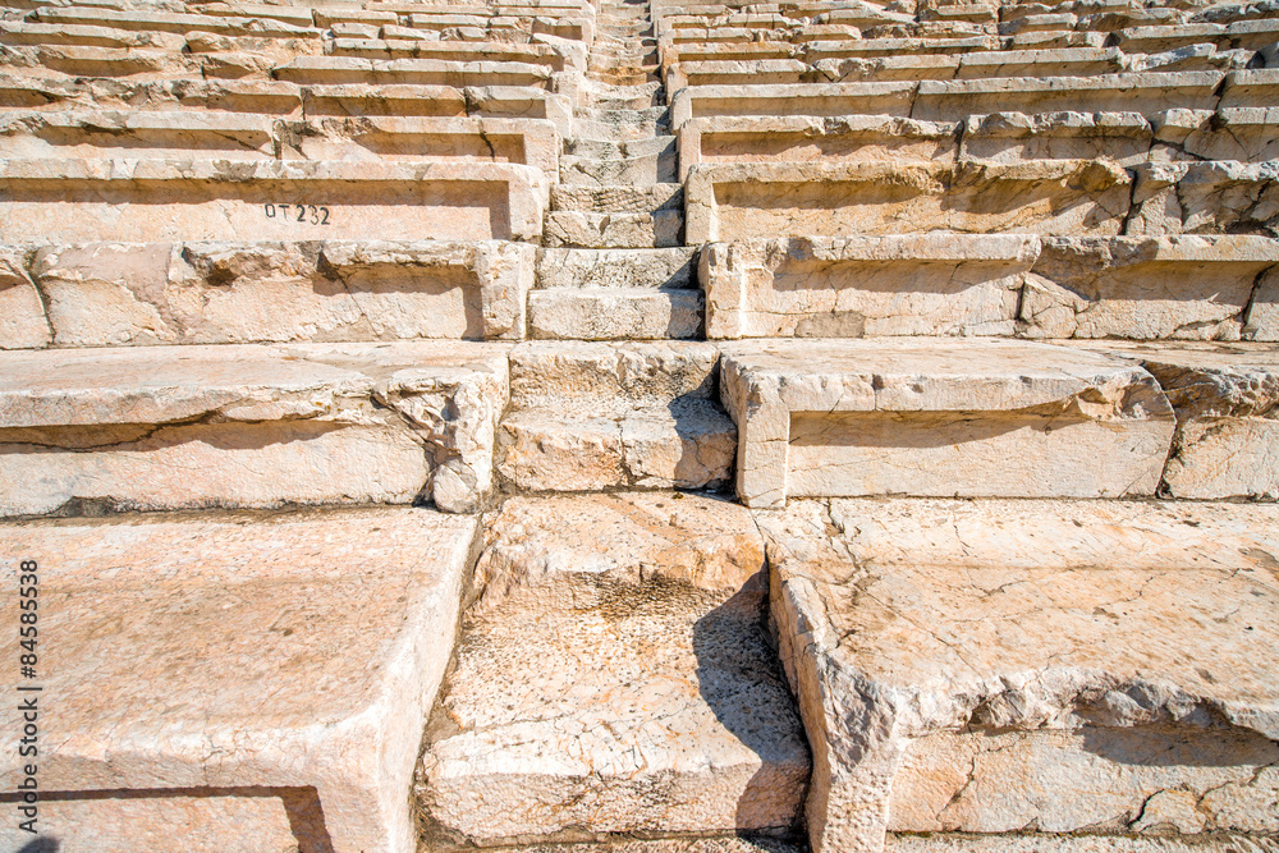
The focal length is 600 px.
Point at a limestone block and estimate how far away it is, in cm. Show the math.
Position in the image: (282, 290)
Edge pixels: (44, 290), (531, 283)
Size in the image = sqrt((531 - 44)^2 + (290 - 283)^2) = 487 px
Physical size ≈ 170.2 cm
Distance = focal length * physical size / size in the image = 600 * 170.2 / 487 = 209.7 cm
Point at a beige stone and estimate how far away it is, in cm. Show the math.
Position in the image: (940, 418)
Edge pixels: (725, 407), (1170, 426)
Size in the image = sqrt((1170 - 725)^2 + (426 - 407)^2) = 445 px
Physical size ≈ 131.8 cm
Distance = focal length * physical size / size in the image = 600 * 131.8 / 445 = 177.7 cm
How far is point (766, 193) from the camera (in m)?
2.504
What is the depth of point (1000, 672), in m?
1.276
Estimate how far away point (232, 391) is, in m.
1.625
